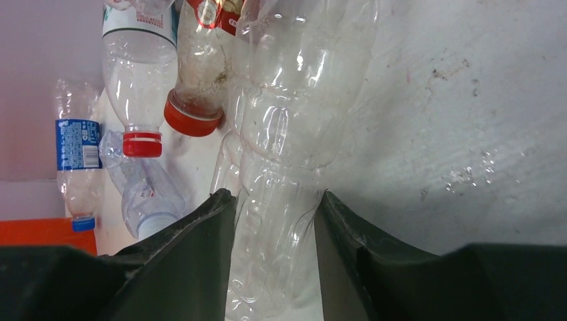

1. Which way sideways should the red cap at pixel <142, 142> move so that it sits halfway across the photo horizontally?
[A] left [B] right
[B]
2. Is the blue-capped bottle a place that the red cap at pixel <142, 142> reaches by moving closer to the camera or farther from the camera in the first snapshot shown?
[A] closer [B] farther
[B]
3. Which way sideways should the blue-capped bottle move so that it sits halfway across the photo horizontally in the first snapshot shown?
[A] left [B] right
[B]
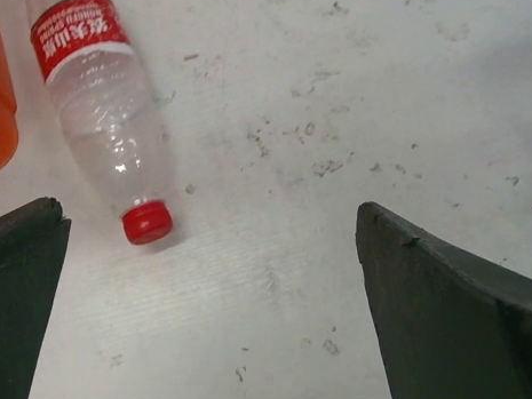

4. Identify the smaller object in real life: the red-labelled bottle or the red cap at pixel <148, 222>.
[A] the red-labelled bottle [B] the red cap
[B]
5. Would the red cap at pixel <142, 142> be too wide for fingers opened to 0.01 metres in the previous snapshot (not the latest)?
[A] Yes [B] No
[A]
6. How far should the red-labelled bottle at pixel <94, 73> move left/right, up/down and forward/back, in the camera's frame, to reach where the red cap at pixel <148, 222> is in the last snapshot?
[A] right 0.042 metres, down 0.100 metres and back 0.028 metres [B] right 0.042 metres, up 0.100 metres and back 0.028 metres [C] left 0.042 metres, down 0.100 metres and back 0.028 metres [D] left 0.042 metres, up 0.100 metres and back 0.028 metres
[A]
